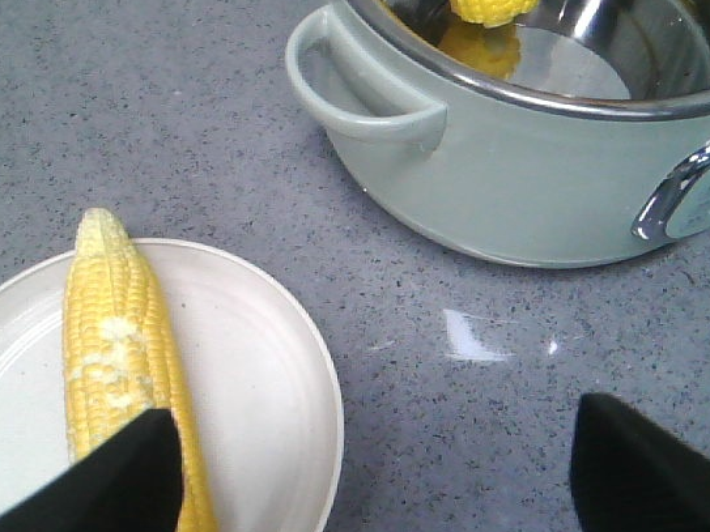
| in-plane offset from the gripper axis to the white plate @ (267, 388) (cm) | left: 5.1, down: 9.4 |
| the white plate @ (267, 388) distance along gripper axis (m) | 0.174 |
